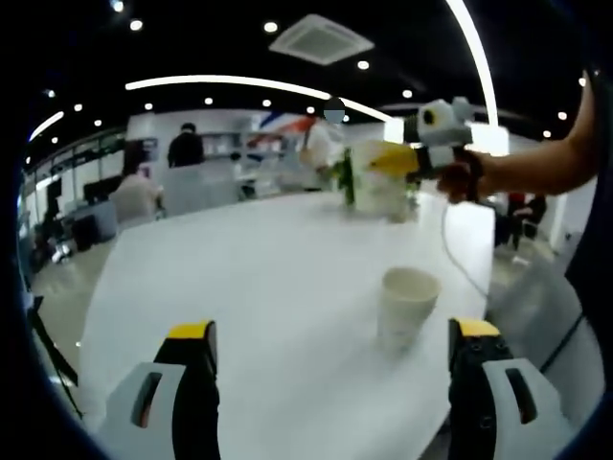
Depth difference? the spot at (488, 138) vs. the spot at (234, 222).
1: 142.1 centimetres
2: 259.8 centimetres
2
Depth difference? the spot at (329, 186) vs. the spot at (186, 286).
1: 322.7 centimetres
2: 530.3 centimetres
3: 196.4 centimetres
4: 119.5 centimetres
4
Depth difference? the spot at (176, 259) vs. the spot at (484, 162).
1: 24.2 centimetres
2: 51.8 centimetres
1
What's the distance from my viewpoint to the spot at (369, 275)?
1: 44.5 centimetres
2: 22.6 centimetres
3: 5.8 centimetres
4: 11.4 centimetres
1
